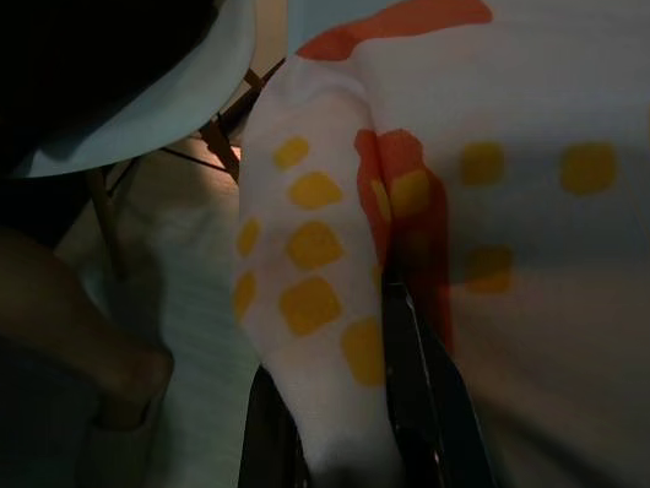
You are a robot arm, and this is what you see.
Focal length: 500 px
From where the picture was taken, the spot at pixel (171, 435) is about 82.9 cm away.
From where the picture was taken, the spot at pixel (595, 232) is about 8.5 cm away.
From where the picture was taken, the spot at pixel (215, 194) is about 101.5 cm away.
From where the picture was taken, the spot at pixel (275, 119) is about 10.6 cm away.
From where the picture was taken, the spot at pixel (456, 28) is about 10.6 cm away.
